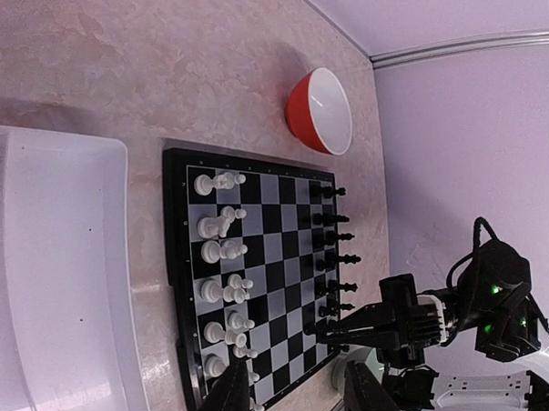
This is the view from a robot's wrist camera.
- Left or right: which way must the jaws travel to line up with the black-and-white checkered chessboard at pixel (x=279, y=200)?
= left
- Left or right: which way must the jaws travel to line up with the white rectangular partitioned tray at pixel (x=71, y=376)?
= left
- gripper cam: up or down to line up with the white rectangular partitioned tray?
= down
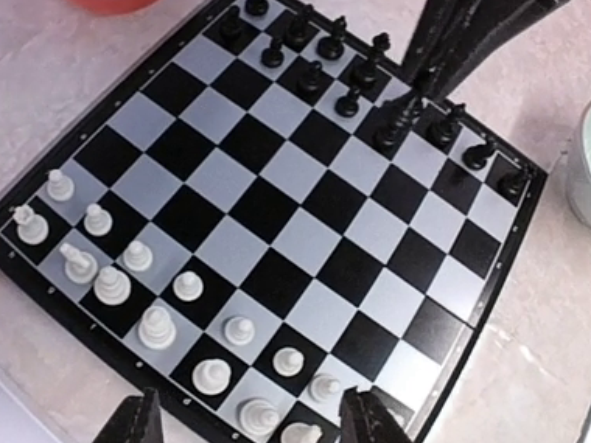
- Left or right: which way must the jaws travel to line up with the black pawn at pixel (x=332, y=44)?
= right
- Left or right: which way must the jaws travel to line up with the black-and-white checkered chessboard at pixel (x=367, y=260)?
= right
